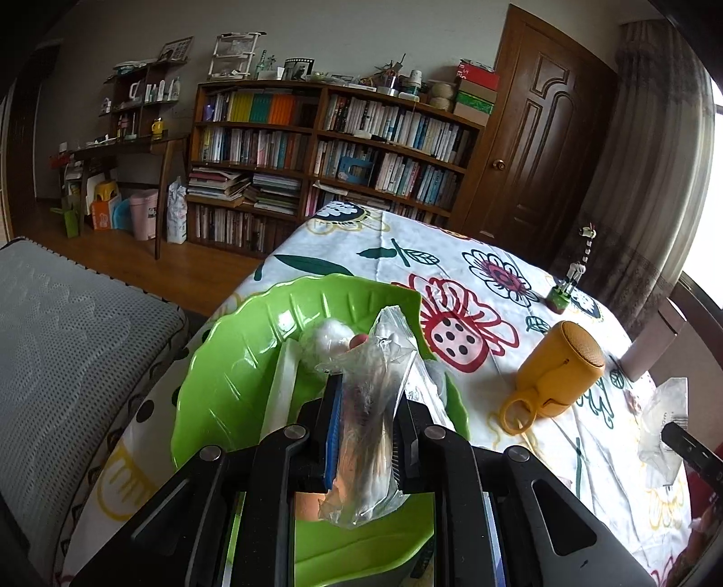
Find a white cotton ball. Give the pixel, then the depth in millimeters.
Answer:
(326, 339), 194 millimeters

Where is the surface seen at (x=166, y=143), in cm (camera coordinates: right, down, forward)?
(-109.4, -90.4, 105.7)

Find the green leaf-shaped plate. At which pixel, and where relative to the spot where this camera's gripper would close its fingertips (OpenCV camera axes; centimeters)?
(235, 370), offset (-8.5, 0.9, 3.9)

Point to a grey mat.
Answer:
(68, 339)

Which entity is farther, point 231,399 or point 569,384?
point 569,384

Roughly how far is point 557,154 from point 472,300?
1.673 metres

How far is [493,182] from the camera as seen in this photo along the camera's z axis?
141.0cm

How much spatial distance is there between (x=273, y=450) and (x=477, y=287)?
0.377 meters

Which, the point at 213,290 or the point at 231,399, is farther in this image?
the point at 213,290

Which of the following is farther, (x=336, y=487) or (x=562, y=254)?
(x=562, y=254)

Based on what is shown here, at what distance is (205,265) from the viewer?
1.464 meters

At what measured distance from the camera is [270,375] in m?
0.192

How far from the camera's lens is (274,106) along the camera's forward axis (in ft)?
3.857

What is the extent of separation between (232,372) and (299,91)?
1.539 meters

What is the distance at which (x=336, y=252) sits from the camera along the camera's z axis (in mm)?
365

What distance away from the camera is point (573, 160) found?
1212 mm

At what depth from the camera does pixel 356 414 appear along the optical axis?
0.109 metres

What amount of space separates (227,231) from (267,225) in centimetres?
30.1

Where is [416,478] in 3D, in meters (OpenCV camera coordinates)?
(0.015, 0.048, 0.066)

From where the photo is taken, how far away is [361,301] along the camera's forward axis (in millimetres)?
257
